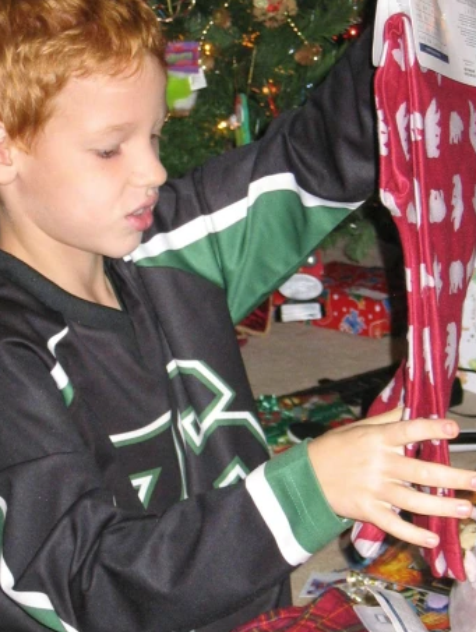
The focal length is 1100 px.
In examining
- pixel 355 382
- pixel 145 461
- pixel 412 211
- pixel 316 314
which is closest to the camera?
pixel 412 211

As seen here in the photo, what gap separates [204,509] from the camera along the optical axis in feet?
2.69

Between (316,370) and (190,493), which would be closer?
(190,493)

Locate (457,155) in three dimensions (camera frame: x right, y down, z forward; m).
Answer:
(0.19, -0.14, 0.99)

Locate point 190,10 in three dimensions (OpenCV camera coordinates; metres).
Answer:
(-0.08, -0.53, 1.97)

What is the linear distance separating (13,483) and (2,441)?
5 cm

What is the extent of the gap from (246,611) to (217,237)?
0.39 m

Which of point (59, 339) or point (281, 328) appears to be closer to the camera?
point (59, 339)

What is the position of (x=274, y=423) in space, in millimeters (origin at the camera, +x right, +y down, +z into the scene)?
(62, 183, 1875)

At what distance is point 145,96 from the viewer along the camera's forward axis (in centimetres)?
100

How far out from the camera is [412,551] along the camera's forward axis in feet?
4.76

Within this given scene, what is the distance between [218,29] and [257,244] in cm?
90

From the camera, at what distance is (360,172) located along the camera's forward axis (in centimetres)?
108

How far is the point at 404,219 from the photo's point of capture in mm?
916

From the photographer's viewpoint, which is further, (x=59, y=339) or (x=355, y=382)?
(x=355, y=382)

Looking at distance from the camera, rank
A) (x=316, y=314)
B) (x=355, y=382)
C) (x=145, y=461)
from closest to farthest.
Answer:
(x=145, y=461) → (x=355, y=382) → (x=316, y=314)

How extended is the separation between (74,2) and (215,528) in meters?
0.50

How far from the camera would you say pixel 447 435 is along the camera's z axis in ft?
2.50

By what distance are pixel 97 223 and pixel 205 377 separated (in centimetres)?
23

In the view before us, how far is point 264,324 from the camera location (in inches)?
90.1

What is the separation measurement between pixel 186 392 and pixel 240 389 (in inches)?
2.6

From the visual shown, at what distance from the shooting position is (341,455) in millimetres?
777

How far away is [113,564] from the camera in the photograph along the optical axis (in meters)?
0.82
